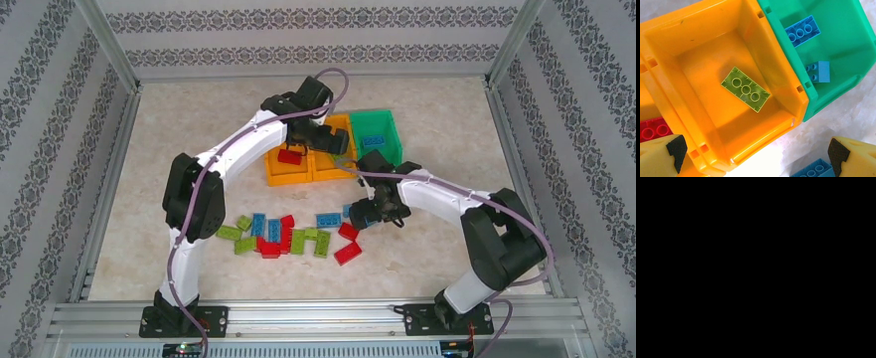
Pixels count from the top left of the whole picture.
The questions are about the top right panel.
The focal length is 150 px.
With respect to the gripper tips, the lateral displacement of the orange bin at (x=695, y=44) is 8cm to the left.
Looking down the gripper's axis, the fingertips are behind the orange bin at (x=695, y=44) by 13cm.
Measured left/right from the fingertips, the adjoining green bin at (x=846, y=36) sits 13cm to the right.
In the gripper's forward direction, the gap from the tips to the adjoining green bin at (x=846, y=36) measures 15cm.
